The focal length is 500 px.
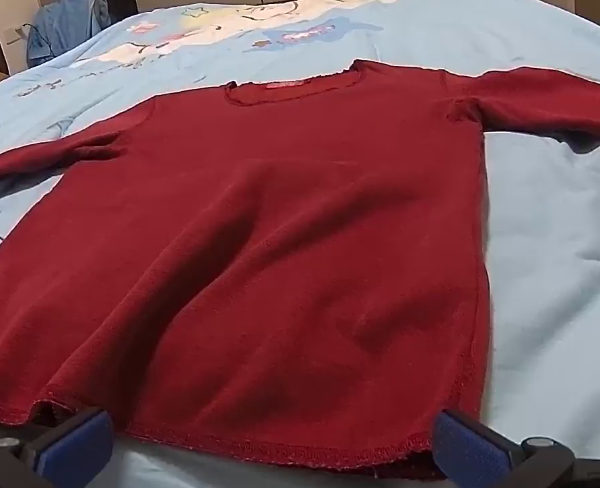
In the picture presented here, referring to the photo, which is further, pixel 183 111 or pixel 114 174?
pixel 183 111

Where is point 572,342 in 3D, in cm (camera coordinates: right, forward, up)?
(12.5, 20.2, -4.2)

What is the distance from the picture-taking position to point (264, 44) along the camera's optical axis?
0.945 metres

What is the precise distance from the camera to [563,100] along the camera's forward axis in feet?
1.409

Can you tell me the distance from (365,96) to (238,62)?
16.51 inches

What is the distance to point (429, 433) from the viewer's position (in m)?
0.168

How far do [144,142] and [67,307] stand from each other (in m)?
0.280

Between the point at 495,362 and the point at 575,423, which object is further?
the point at 495,362

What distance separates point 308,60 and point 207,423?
25.98 inches

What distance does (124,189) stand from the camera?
0.408 m

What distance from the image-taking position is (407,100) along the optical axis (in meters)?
0.471

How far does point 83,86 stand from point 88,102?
1.001ft

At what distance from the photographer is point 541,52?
2.043ft

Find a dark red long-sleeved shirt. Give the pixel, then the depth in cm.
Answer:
(268, 242), 28.6 cm

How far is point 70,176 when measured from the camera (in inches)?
18.50

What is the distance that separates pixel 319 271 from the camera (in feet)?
0.863

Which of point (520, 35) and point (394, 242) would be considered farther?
point (520, 35)

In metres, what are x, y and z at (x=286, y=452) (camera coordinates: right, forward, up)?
(-0.005, 0.186, -0.082)
